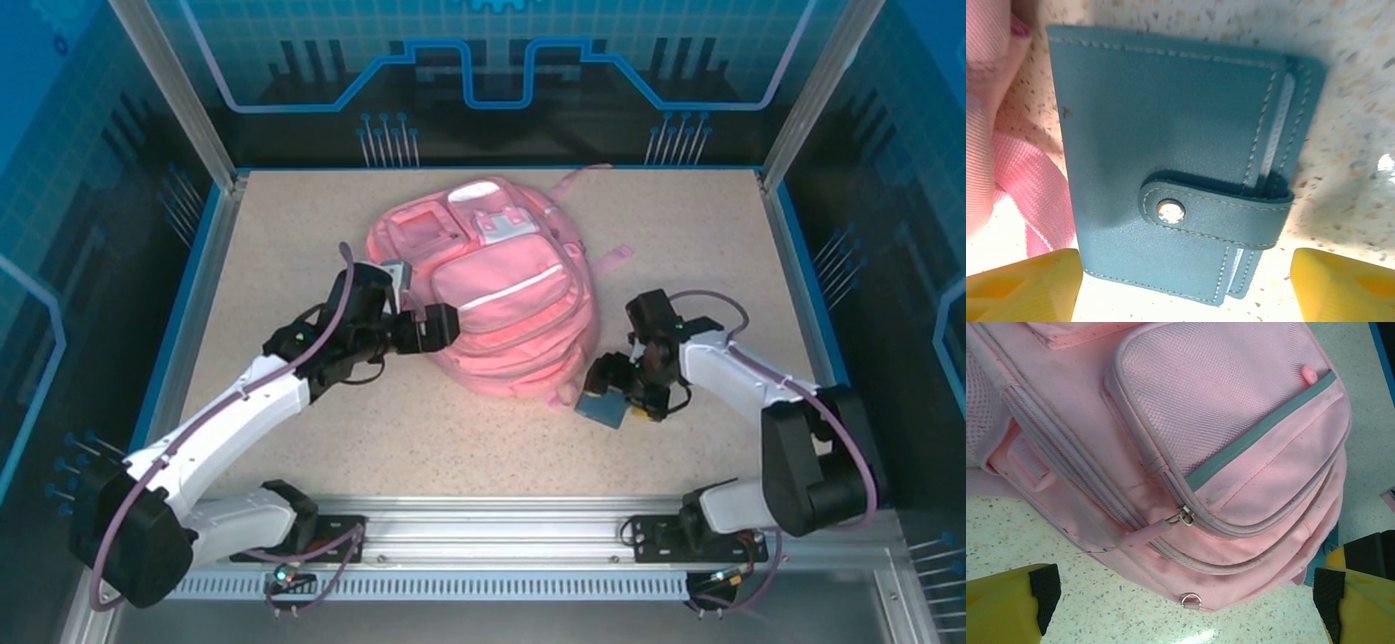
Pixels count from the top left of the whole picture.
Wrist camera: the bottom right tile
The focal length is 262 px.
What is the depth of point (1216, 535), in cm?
15.5
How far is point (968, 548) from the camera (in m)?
0.197
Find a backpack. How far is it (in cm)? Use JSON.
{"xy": [1234, 409], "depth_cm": 18.1}
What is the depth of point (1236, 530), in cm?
15.7
